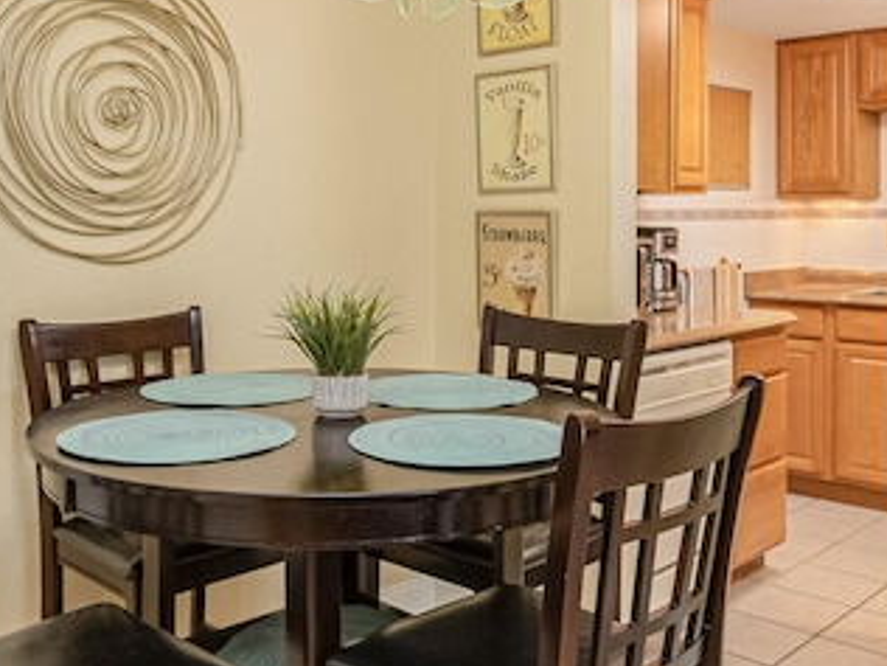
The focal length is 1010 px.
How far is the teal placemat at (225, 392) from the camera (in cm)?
211.5
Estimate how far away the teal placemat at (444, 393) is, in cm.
209.7
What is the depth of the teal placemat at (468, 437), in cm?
167.2
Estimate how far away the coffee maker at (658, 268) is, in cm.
405.1
